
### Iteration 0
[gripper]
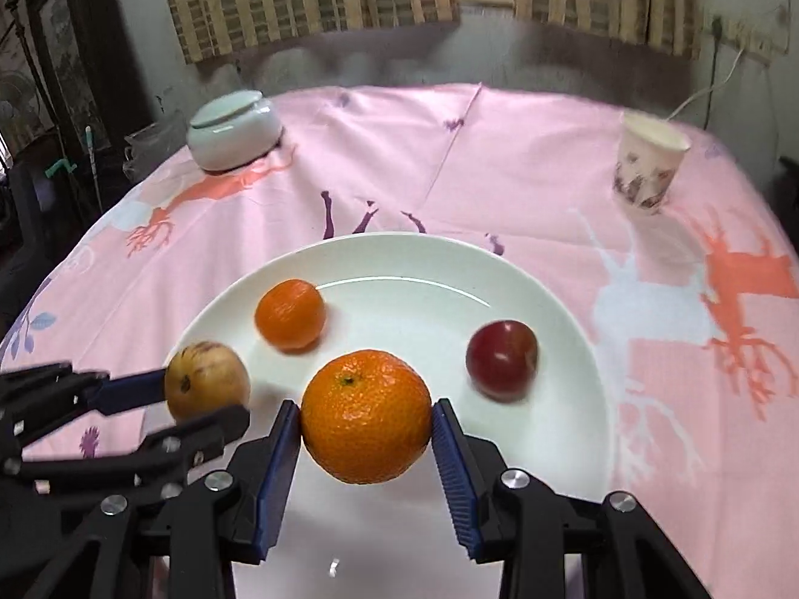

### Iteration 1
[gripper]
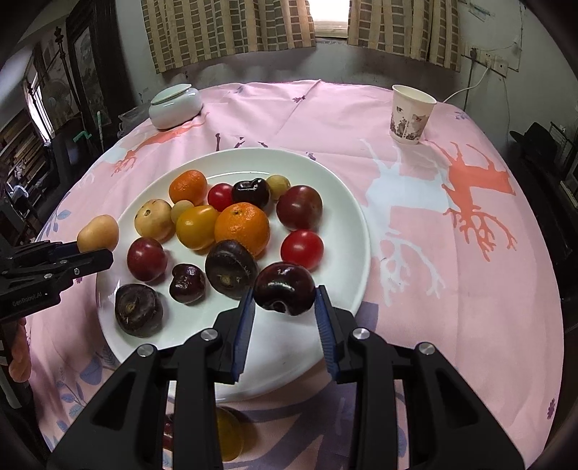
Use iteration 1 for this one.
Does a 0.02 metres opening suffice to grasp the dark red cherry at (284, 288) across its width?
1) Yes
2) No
2
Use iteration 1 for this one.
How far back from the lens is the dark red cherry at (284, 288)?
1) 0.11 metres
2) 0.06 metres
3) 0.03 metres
1
